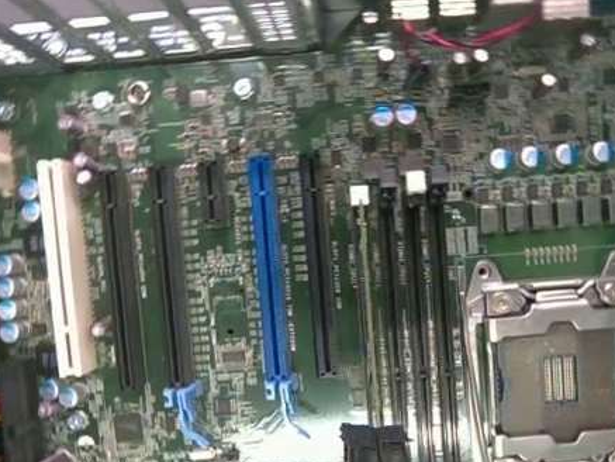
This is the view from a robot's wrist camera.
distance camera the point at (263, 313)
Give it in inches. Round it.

9

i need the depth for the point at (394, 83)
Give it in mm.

230

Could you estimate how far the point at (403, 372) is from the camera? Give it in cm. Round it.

23

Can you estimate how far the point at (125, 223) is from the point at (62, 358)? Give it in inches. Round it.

2

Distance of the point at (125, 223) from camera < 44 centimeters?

Yes.

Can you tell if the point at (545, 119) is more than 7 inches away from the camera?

Yes.

